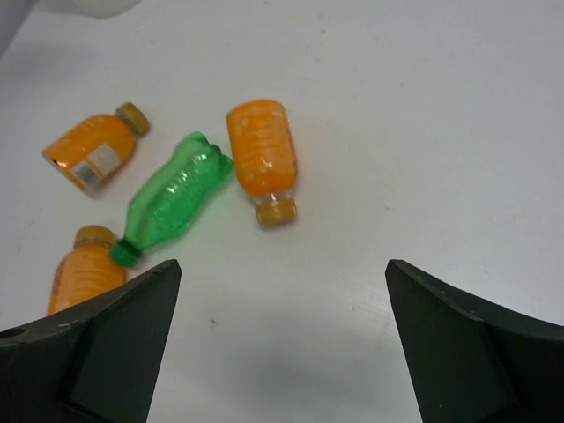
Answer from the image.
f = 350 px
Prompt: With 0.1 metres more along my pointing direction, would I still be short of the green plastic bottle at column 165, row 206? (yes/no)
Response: yes

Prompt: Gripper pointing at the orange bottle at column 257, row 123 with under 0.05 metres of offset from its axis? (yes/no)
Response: no

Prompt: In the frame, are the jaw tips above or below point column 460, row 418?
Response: Above.

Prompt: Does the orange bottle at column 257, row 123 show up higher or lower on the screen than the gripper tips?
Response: Higher.

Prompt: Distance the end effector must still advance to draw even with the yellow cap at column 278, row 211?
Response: Approx. 0.143 metres.

